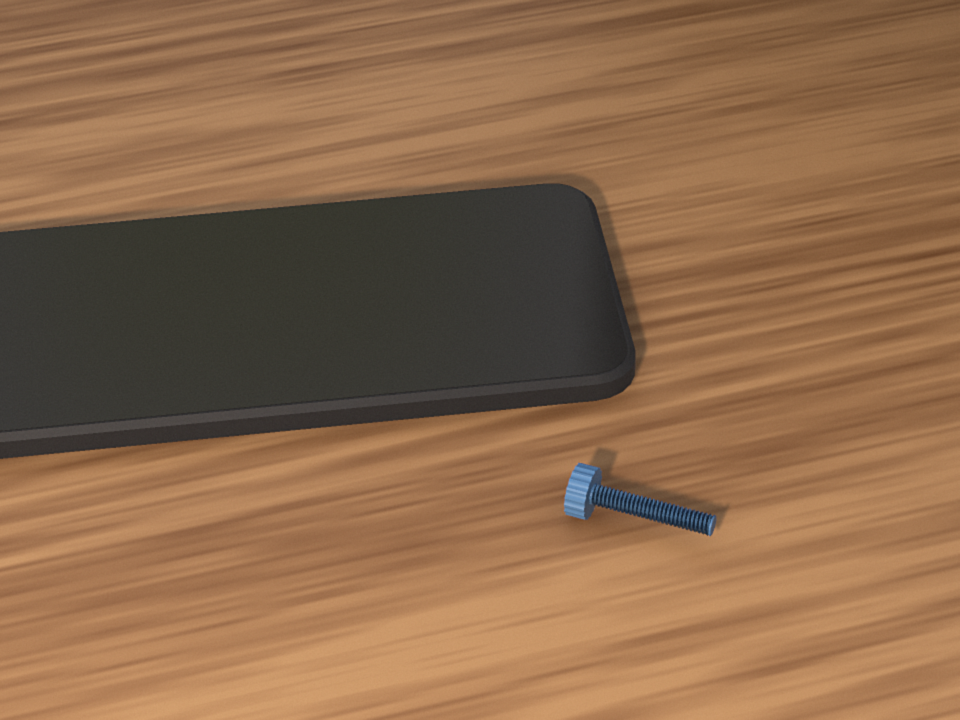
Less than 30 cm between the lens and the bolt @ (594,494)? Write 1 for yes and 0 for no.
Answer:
0
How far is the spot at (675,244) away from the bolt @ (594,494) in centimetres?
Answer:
10.1
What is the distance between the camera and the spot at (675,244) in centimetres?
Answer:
63.1
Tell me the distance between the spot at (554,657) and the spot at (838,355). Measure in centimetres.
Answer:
11.9
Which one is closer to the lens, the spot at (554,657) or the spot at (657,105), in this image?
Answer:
spot at (554,657)
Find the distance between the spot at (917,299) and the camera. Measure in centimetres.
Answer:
61.4
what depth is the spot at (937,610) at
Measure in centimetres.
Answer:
53.6
